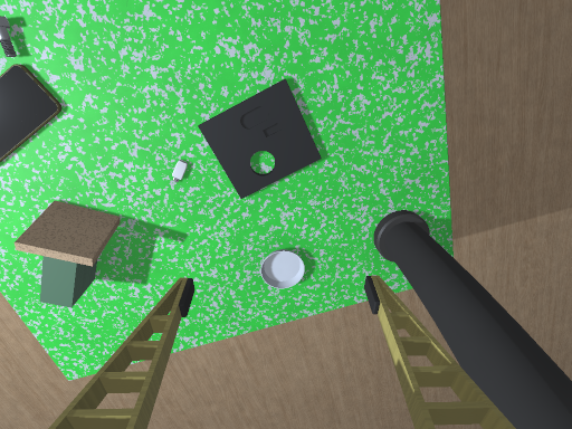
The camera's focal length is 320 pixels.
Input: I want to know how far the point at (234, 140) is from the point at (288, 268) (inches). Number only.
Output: 9
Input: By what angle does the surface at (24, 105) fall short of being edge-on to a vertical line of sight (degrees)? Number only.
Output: 90
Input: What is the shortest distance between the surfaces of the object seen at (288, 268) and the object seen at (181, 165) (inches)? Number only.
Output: 7
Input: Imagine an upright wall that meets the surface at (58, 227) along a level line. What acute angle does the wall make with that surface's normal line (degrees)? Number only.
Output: 73
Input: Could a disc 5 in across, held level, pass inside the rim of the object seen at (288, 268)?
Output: no
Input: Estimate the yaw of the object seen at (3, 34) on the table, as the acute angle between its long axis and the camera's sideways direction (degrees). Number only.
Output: 84
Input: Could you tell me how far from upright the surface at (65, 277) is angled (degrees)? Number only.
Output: 90
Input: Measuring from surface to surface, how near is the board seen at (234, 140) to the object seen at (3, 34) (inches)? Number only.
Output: 9
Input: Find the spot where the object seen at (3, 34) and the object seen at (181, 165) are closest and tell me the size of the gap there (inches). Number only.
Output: 9
